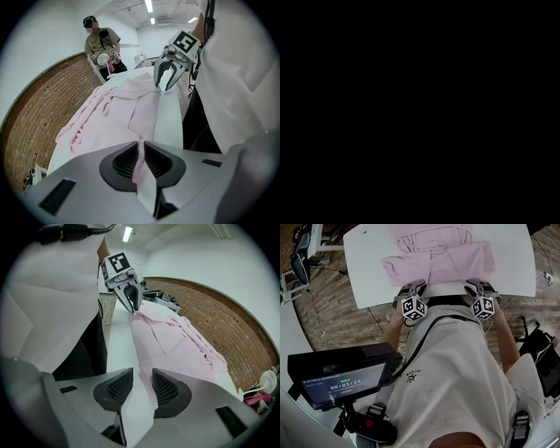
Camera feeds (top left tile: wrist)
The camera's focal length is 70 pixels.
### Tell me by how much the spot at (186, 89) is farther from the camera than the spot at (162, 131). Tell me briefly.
About 1.189 m.

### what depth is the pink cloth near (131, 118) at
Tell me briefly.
Roughly 0.183 m.

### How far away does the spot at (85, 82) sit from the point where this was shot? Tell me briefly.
1.131 m from the camera.

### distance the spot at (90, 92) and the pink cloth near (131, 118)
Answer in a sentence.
That's roughly 1.602 m.

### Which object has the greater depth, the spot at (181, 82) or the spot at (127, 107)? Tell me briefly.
Looks like the spot at (181, 82).

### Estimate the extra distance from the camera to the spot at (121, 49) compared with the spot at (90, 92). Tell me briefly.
Something like 1.016 m.

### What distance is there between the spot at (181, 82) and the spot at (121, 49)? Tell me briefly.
Around 2.840 m, point to point.

